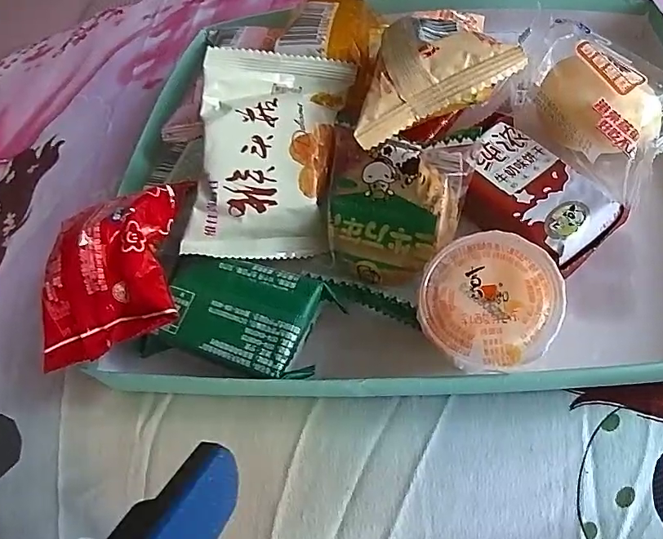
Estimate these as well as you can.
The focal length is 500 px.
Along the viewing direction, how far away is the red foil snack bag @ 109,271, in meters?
0.182 m.
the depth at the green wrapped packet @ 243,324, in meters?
Depth: 0.185 m.
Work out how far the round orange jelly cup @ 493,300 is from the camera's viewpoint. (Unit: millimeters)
Approximately 153 mm.
